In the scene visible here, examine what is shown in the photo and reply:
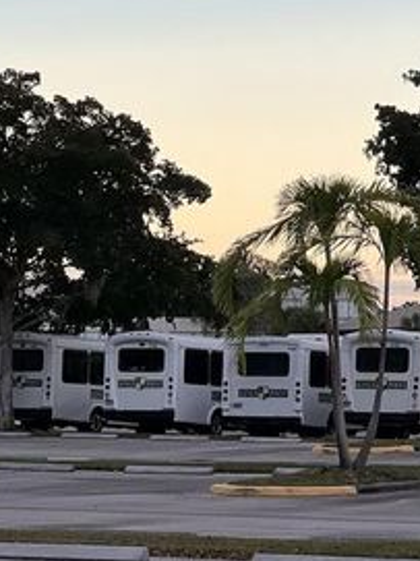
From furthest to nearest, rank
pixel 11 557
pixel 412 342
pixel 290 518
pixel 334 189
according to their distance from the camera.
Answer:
pixel 412 342 > pixel 334 189 > pixel 290 518 > pixel 11 557

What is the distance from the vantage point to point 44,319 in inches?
2590

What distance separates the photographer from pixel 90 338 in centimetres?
6419

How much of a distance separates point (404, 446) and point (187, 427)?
1457 centimetres

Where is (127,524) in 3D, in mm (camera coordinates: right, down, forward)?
(-923, 2726, 22533)

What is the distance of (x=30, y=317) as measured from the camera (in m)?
65.1

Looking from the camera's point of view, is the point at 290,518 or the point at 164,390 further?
the point at 164,390

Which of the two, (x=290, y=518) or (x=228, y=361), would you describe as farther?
(x=228, y=361)

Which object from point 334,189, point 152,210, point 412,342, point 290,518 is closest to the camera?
point 290,518

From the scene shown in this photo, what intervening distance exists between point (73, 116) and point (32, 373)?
26.9ft

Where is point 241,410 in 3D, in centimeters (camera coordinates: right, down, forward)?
(86, 358, 5514)

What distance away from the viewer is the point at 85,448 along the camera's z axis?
48091mm

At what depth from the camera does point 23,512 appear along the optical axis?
2481cm

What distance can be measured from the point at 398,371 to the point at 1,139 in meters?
16.7

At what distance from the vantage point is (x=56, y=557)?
60.1ft

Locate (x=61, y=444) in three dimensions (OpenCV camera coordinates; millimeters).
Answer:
(-3741, 4101, 50598)

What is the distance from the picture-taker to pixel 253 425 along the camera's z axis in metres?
55.5

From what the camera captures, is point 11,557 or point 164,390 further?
point 164,390

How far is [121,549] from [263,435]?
129ft

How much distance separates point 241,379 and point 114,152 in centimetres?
1086

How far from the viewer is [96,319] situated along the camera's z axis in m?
65.8

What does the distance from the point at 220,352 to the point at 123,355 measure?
3.49 meters

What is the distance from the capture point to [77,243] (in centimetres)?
6196
